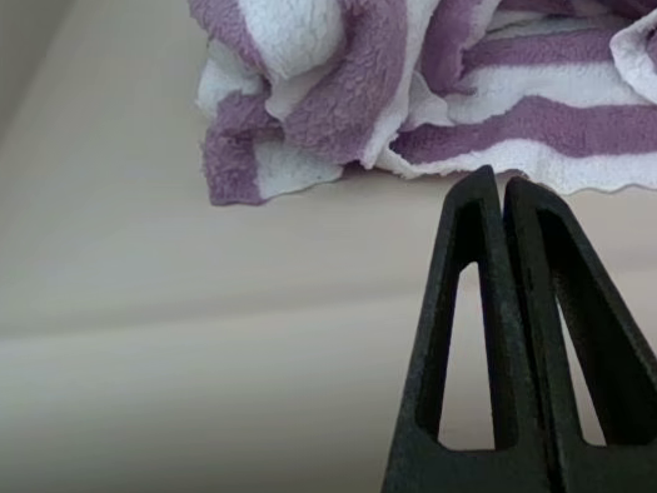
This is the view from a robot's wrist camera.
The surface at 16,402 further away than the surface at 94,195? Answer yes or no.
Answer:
No
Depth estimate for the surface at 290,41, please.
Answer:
214 mm
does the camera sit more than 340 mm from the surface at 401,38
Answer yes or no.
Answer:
No
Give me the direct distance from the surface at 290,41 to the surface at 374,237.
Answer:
58 mm
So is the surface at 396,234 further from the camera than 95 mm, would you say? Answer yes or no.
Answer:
Yes
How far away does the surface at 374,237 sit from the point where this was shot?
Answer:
231 mm
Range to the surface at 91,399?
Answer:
216 mm
